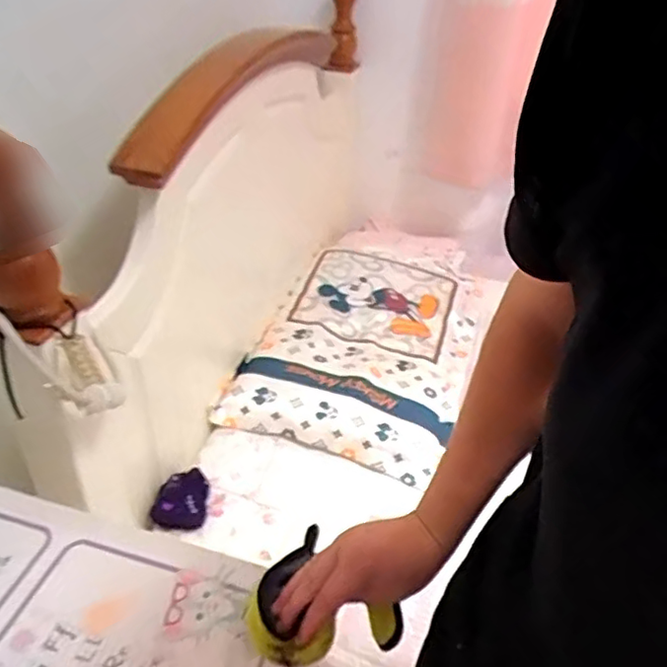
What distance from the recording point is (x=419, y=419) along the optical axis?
1209 millimetres

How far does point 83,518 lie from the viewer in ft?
2.147

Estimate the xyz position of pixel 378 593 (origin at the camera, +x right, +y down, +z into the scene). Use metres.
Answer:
(0.039, 0.227, 0.548)

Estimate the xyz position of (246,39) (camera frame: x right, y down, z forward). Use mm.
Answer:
(-140, -471, 1006)

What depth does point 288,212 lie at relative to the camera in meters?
1.492

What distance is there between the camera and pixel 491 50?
1.413 metres

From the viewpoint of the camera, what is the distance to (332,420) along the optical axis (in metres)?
1.163

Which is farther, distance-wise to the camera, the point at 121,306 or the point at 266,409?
the point at 266,409

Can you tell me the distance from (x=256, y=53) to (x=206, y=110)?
0.207 m

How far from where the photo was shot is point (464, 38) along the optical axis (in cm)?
139.8

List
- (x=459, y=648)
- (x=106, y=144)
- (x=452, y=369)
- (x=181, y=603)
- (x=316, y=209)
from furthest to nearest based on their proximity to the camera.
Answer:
(x=316, y=209), (x=452, y=369), (x=106, y=144), (x=181, y=603), (x=459, y=648)

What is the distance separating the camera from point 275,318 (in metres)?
1.415

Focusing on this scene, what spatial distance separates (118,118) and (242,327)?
68.1 cm

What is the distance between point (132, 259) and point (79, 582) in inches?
17.45

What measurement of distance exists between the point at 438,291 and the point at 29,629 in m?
1.162

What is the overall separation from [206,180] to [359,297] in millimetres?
555

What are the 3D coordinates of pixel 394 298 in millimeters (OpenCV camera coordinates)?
(146, -85, 1511)

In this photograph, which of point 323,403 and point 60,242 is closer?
point 60,242

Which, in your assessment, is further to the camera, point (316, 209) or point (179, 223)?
point (316, 209)

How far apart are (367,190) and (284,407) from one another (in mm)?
897

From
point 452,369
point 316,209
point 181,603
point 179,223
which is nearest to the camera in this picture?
point 181,603

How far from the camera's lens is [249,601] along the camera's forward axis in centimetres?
58.1

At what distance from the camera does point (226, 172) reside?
111.8 centimetres
